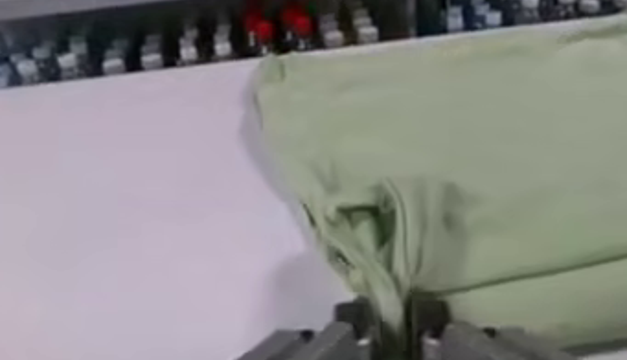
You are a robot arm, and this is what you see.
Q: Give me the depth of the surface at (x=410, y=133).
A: ~14.3 in
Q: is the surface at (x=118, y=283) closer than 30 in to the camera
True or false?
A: true
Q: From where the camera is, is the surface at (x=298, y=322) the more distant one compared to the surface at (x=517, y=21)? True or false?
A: false
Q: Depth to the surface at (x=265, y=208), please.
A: ~12.7 in
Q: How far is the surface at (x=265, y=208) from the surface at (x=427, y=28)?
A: ~34.4 in
